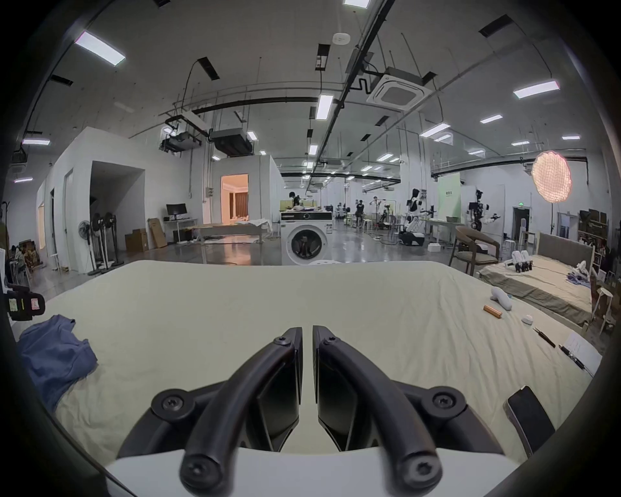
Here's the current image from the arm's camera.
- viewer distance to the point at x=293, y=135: 313.4 in
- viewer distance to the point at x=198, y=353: 11.6 in
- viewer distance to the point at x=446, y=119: 194.8 in
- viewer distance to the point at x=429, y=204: 245.4 in
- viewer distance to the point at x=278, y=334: 15.3 in
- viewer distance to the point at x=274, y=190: 281.5 in
